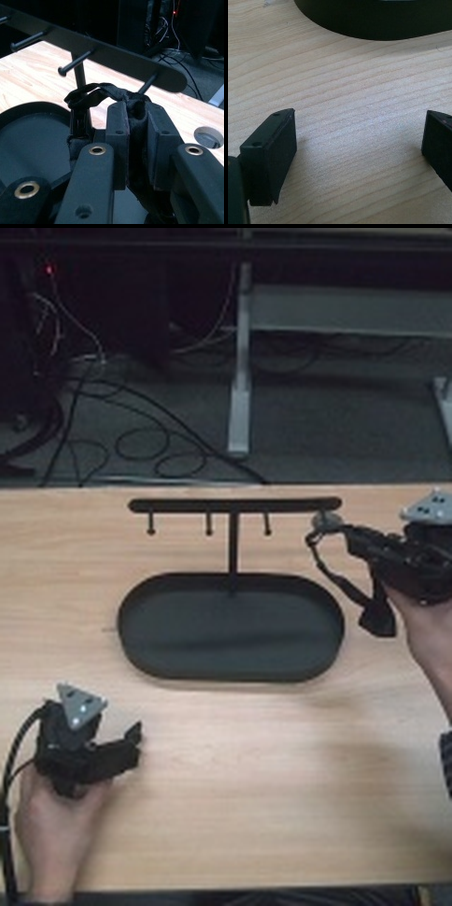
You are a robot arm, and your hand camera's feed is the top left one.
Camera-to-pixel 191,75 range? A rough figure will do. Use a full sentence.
The image puts pixel 191,75 at a depth of 1.6 m.
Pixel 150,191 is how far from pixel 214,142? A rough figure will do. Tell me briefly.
Straight-line distance, pixel 214,142 to pixel 150,191: 0.3 m.
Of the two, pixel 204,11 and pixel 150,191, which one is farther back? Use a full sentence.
Comparing pixel 150,191 and pixel 204,11, the more distant object is pixel 204,11.
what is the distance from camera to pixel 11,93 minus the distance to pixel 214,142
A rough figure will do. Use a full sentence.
From the camera, pixel 11,93 is more distant than pixel 214,142 by 0.1 m.
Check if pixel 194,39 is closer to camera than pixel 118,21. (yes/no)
no
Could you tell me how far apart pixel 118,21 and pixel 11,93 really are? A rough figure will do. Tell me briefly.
Straight-line distance, pixel 118,21 to pixel 11,93: 0.9 m.
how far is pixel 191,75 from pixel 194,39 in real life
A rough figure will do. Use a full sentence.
The estimated distance from pixel 191,75 to pixel 194,39 is 0.3 m.
